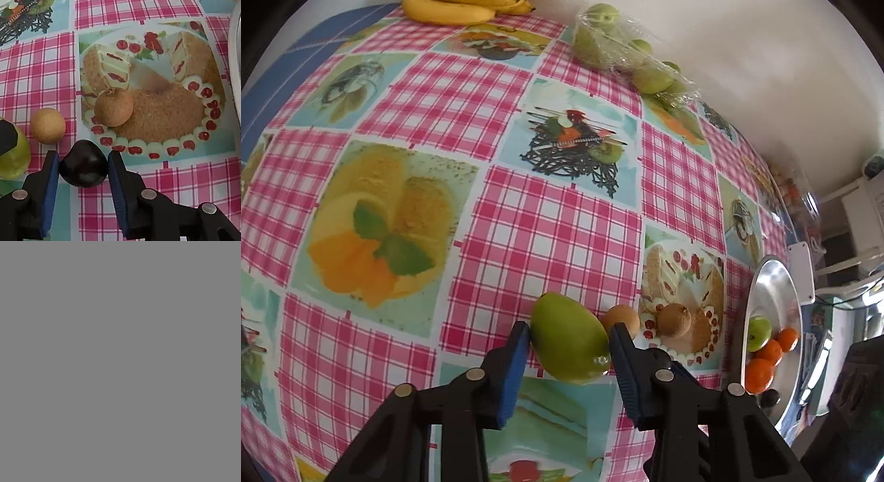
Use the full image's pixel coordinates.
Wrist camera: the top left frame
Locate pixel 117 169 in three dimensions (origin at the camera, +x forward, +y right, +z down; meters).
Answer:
(0.101, -0.001, 0.025)

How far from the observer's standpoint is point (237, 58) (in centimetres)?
11.4

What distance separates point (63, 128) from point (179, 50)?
4.28 inches

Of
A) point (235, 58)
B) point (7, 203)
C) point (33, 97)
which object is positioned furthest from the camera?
point (33, 97)

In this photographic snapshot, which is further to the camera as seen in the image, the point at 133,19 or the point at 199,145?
the point at 133,19

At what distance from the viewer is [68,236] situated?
0.125m

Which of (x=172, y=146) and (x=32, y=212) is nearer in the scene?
(x=32, y=212)

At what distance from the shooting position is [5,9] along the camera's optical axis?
18.8 centimetres

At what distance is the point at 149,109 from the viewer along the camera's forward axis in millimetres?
145

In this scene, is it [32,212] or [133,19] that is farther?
[133,19]

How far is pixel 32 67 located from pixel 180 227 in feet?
0.534

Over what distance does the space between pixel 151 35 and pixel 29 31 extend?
12.0cm

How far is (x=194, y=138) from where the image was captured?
13.6 centimetres

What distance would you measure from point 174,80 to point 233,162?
0.076 metres

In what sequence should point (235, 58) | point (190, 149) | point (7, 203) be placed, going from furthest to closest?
point (190, 149) > point (235, 58) > point (7, 203)

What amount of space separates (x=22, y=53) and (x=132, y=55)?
102 mm

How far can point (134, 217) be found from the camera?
0.074 meters

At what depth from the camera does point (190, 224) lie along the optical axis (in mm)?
73

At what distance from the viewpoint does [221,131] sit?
0.136 metres

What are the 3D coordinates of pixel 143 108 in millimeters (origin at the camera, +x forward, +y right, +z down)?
(145, 16, -9)

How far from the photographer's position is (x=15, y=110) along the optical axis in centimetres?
15.4

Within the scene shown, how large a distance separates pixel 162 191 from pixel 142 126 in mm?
47

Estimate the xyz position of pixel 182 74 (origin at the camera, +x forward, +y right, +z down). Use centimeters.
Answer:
(14.9, 4.9, -3.4)
